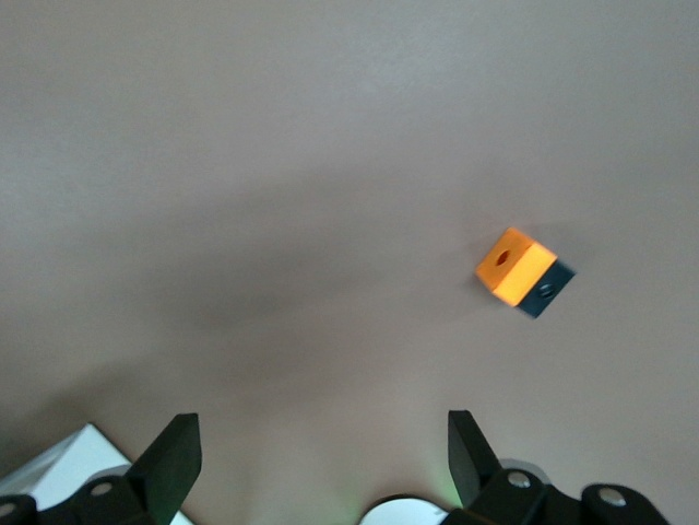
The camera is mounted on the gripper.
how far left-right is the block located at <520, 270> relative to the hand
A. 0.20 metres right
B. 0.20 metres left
A.
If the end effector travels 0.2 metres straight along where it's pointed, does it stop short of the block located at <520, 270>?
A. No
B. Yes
B.
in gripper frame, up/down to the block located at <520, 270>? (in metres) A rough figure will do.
0.02 metres up.
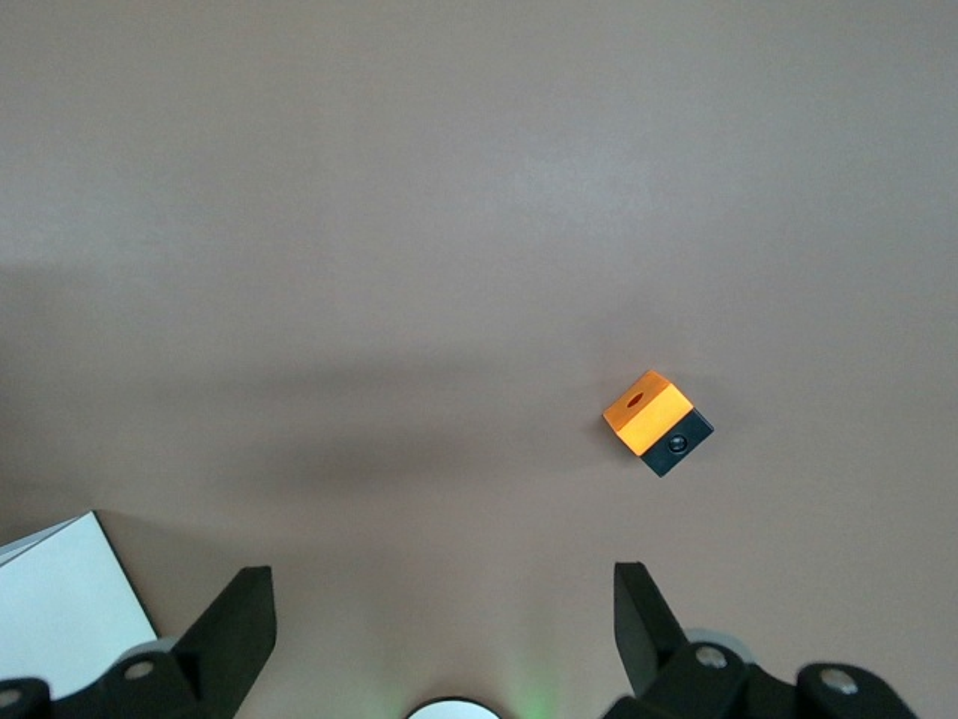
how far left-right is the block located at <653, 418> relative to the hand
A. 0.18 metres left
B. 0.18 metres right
B.
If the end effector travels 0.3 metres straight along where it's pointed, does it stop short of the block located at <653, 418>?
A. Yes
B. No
A.
